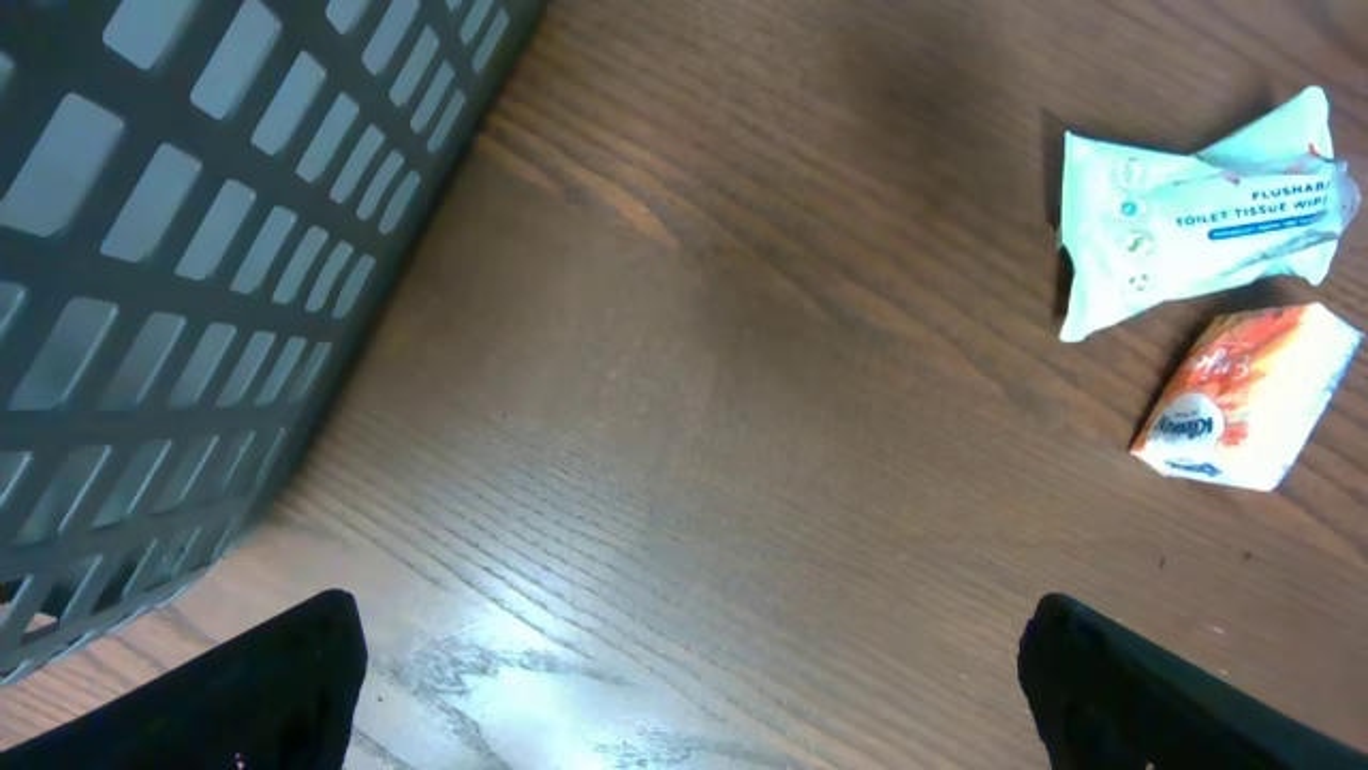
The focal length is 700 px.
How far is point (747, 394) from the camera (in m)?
0.309
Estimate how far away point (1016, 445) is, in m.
0.309
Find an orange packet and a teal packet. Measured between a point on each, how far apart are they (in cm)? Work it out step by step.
Orange packet: pixel (1245, 396), depth ≈ 26.7 cm
Teal packet: pixel (1198, 204), depth ≈ 27.5 cm
Difference in the image plane ≈ 7.8 cm
Depth difference = 27.5 − 26.7 = 0.8 cm
Total distance = √(difference in the image plane² + depth difference²) = √(7.8² + 0.8²) = 7.8 cm
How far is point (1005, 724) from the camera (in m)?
0.302
